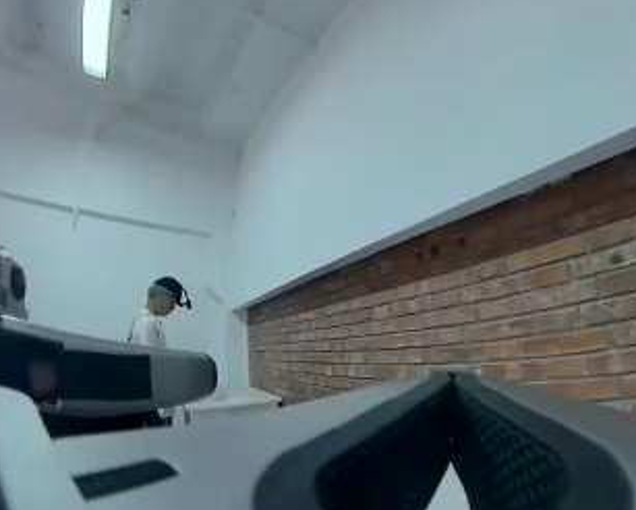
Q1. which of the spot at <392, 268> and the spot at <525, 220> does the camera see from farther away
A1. the spot at <392, 268>

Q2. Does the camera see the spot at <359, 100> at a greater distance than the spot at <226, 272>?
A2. no

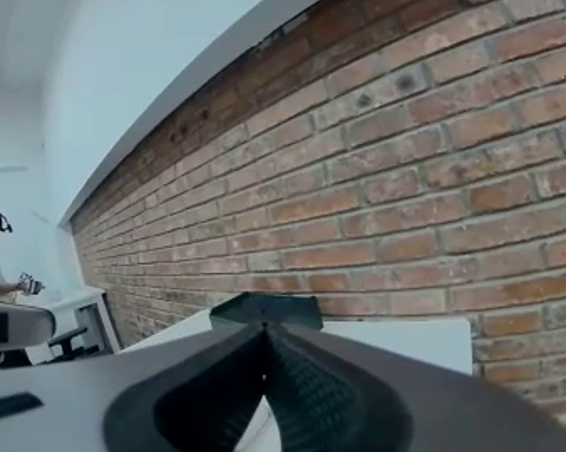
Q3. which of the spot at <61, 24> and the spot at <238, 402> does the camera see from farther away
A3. the spot at <61, 24>

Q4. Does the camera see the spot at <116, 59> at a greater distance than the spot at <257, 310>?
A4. yes

